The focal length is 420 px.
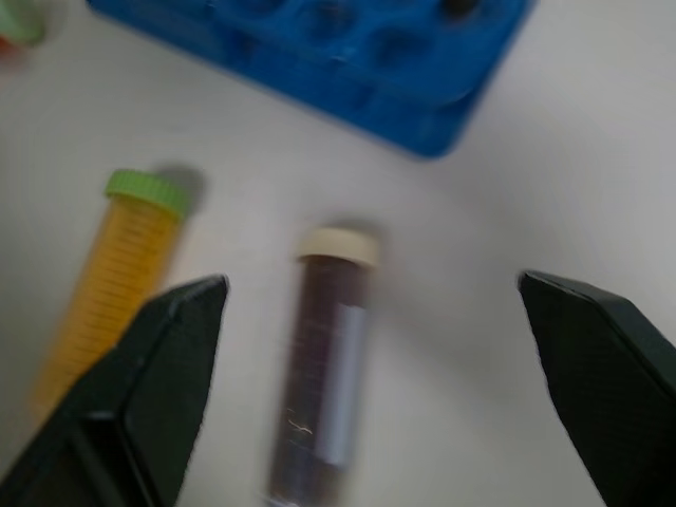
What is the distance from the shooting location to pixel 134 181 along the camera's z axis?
186mm

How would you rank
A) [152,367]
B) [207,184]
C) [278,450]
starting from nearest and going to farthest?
[152,367], [278,450], [207,184]

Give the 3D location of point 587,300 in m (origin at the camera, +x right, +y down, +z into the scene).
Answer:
(0.046, 0.009, 0.074)

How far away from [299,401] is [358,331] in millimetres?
37

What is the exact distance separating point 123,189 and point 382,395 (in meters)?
0.146

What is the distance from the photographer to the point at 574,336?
0.257ft

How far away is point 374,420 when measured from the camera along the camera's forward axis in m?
0.176

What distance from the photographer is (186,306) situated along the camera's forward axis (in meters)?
0.076

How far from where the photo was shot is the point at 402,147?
213 mm

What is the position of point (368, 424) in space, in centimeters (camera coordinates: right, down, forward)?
(1.5, 7.3, 17.6)

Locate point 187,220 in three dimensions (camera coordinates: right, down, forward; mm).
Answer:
(-73, -16, 209)

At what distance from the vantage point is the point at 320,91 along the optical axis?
0.220 metres

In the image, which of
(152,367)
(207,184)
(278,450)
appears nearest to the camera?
(152,367)

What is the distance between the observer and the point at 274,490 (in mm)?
161

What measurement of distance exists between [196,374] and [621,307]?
0.077m

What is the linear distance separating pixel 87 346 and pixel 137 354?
139 millimetres

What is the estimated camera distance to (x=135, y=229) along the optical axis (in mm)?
189

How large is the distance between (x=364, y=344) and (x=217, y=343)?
10.2 centimetres

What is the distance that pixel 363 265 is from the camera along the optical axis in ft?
0.602

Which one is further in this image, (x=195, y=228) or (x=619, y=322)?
(x=195, y=228)

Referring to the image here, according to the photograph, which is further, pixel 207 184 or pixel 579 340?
pixel 207 184

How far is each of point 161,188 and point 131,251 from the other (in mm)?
32

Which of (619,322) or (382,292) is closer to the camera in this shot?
(619,322)
